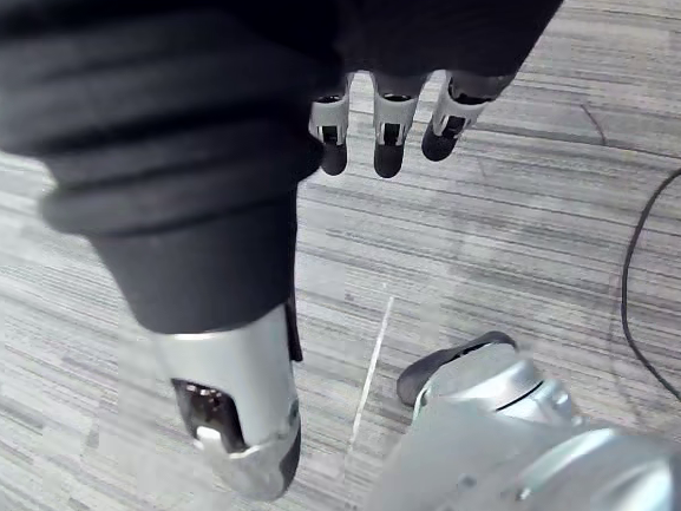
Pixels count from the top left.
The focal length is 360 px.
The spot at (294, 437) or the spot at (349, 404): which one is farther away from the camera? spot at (349, 404)
I'd like the distance from the camera to the spot at (484, 475). Use cm. Number only. 14.4
Checking: how far is the spot at (596, 288) from my camera right now? Use cm. Number only. 55.7
How far are the spot at (149, 406) and the spot at (484, 475) from each other? Use cm. Number only. 73.4
Which one is more distant from the lens: the spot at (668, 338) or the spot at (63, 483)? spot at (63, 483)
i need the depth for the spot at (149, 406)
Use cm. Number only. 69.6
